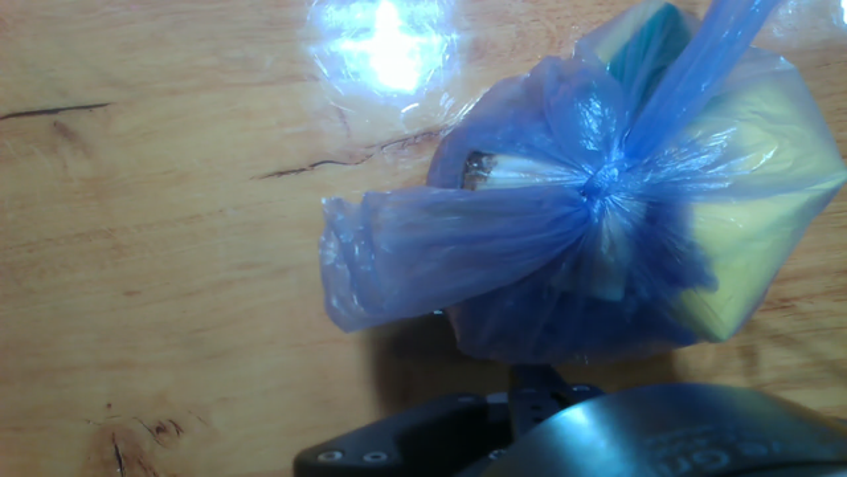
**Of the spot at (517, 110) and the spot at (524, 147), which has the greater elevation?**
The spot at (524, 147).

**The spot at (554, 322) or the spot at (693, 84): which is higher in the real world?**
The spot at (693, 84).

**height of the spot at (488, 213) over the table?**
17.2 centimetres.

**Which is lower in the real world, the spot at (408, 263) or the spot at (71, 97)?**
The spot at (71, 97).

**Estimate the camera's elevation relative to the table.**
41.4 centimetres.

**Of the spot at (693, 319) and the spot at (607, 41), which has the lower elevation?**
The spot at (607, 41).

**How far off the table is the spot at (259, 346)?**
0.0 centimetres.

